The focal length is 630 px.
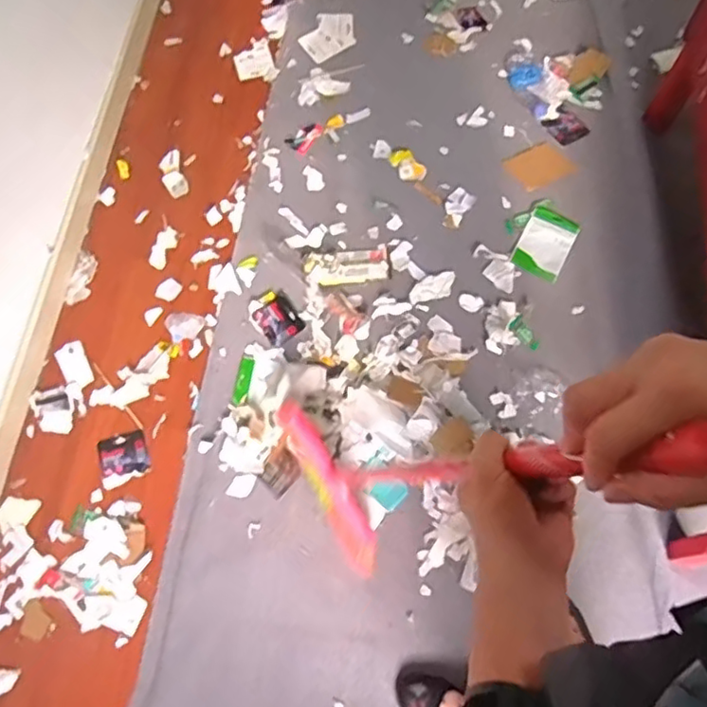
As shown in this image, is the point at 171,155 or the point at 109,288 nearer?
the point at 109,288

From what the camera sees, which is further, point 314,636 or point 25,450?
point 25,450

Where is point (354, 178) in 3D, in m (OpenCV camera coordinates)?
(0.004, -0.460, 1.648)

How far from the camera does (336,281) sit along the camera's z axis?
1518mm

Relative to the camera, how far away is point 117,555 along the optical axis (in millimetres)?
1275

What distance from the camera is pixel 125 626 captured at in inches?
48.32

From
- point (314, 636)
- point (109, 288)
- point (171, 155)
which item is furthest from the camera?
point (171, 155)

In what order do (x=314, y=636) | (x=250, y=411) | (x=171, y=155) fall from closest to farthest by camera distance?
(x=314, y=636) → (x=250, y=411) → (x=171, y=155)

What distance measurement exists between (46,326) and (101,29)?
857 mm

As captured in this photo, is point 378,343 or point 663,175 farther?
point 663,175

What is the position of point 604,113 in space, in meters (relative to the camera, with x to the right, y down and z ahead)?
(0.703, -0.674, 1.758)

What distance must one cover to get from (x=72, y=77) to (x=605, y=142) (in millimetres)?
1426

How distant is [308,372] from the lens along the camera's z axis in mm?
1408

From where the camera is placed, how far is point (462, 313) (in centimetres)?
150.1

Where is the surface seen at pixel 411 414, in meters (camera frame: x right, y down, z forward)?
(0.125, 0.131, 1.345)

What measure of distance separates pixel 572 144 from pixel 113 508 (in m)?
1.467

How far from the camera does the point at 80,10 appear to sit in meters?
1.659

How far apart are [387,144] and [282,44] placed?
480mm

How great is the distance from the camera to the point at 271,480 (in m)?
1.325

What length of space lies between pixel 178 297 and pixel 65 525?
1.847 ft

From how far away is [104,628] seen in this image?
122.6 centimetres

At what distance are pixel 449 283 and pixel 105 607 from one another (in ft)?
3.391

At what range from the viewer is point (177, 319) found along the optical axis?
4.835ft
